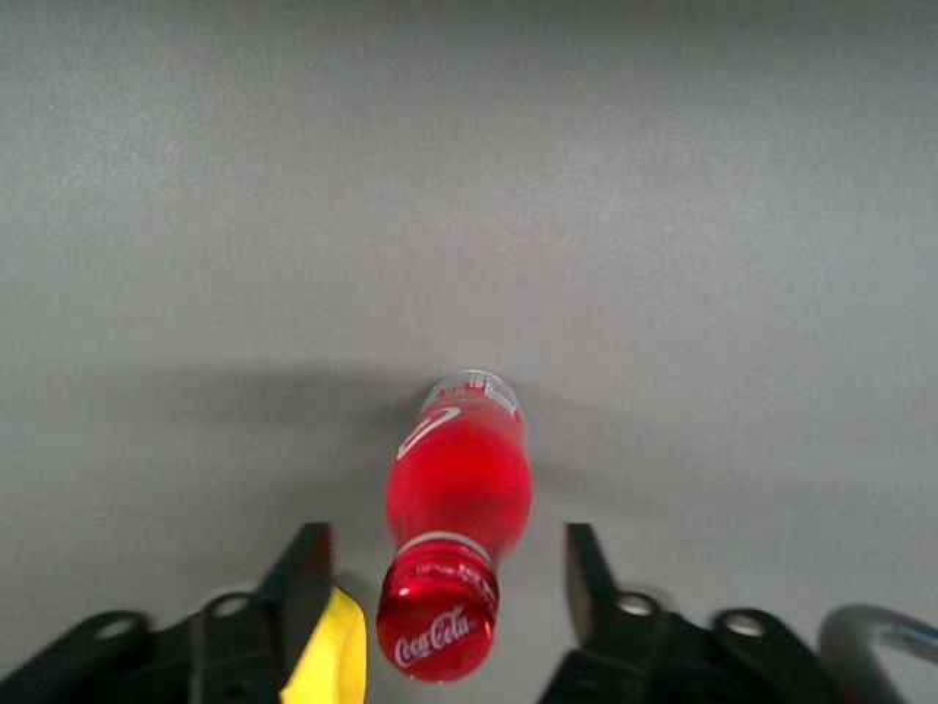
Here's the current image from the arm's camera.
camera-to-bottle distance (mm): 150
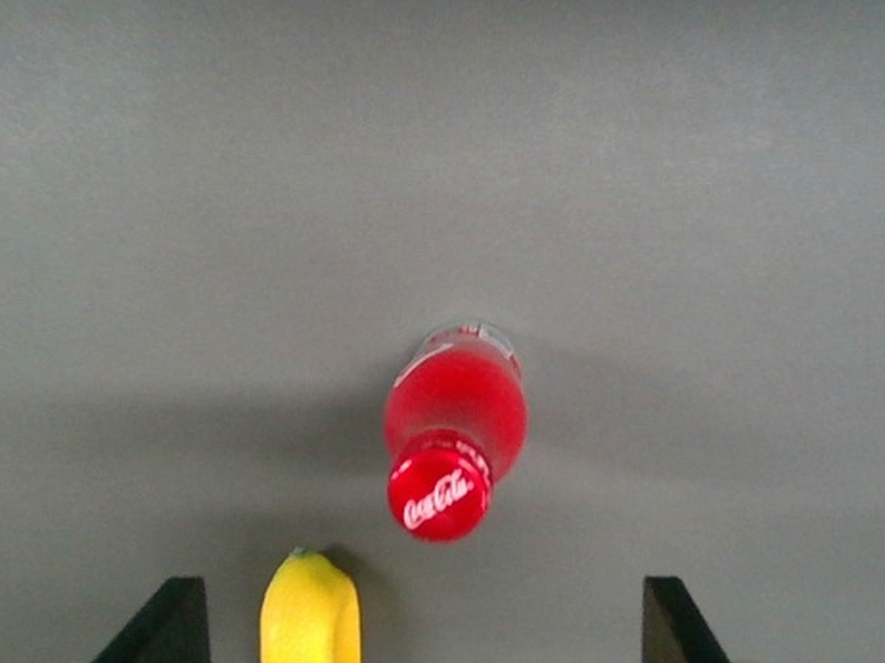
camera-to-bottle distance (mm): 224
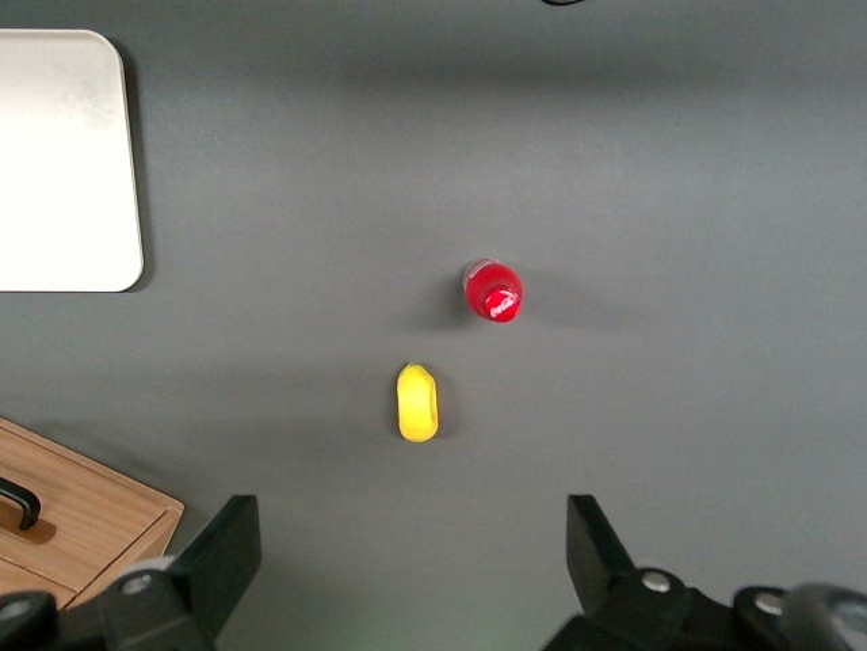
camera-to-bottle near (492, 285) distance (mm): 423
